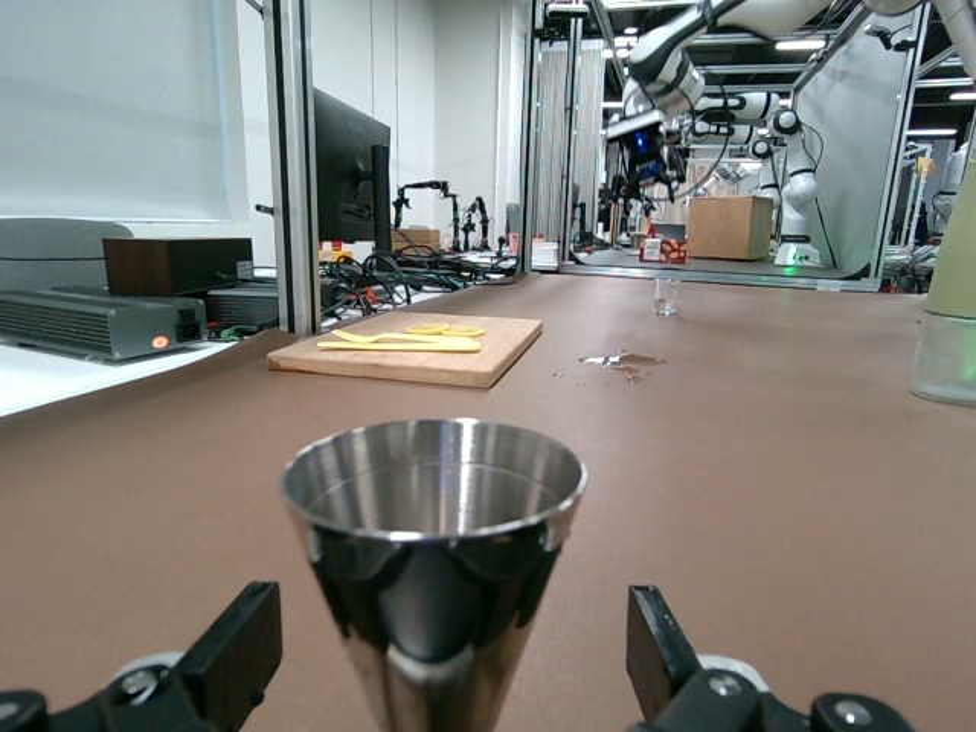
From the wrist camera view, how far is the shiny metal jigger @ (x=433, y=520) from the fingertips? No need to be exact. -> about 2 cm
